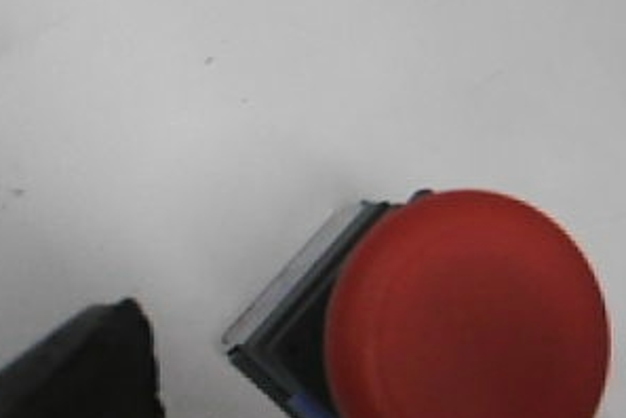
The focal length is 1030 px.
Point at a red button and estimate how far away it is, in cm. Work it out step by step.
Position in the image: (466, 345)
Edge pixels: (325, 344), (608, 344)
Span in the image = 608 − 325 = 283 px
True span ≈ 3.8 cm
Depth = focal length × true span ÷ span in the image = 1030 × 3.8 ÷ 283 = 13.8 cm
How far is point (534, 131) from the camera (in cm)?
22.2
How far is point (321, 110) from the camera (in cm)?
20.7
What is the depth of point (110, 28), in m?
0.20
